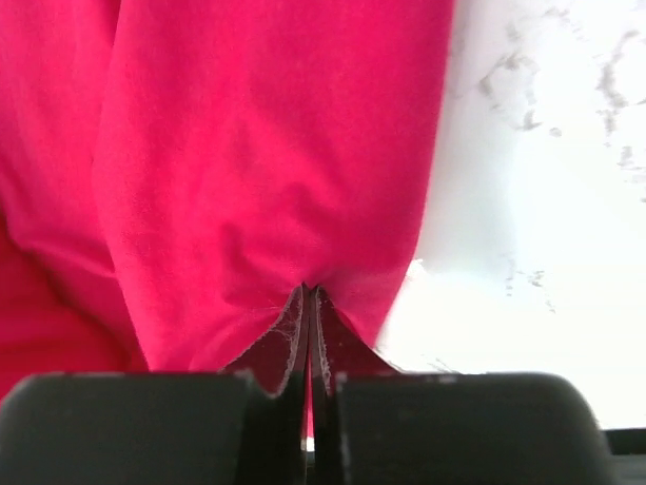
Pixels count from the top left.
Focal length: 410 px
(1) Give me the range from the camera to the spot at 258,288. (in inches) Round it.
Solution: About 6 inches.
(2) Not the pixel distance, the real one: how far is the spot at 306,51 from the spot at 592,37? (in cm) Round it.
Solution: About 7 centimetres.
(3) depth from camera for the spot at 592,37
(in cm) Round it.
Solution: About 10 centimetres.
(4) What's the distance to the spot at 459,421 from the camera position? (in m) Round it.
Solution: About 0.03 metres.
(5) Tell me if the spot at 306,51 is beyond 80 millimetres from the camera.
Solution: Yes.
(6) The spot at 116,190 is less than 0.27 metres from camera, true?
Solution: Yes.
